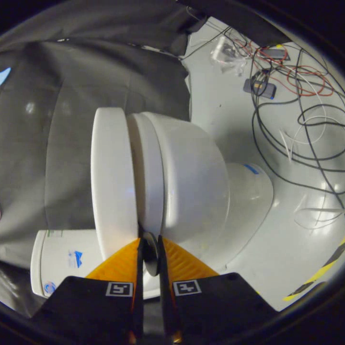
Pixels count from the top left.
What's the spatial distance between the tank at (x=59, y=261) and the toilet lid at (x=113, y=177)? Answer: ~46 centimeters
farther from camera: the toilet lid at (x=113, y=177) or the tank at (x=59, y=261)? Answer: the tank
How much is the distance from the surface at (x=156, y=79) to the surface at (x=246, y=153)? Answer: ~62 centimeters
